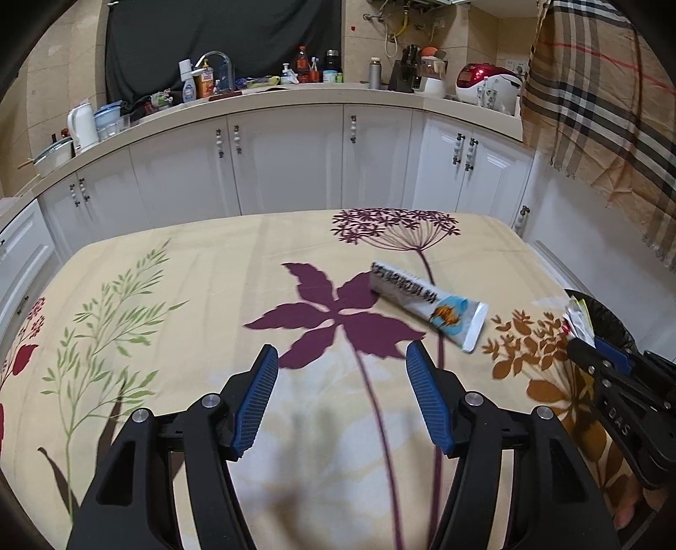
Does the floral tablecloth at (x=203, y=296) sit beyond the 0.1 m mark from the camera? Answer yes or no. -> Yes
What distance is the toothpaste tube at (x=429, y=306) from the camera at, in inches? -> Close to 7.3 in.
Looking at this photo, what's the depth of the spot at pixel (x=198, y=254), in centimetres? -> Close to 26.6 cm.
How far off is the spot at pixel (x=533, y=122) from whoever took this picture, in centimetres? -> Somewhere near 37.9 cm.
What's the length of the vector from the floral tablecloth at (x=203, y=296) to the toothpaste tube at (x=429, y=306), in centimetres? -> About 19.7 cm apart.
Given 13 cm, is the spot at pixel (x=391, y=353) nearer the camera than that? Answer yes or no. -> No
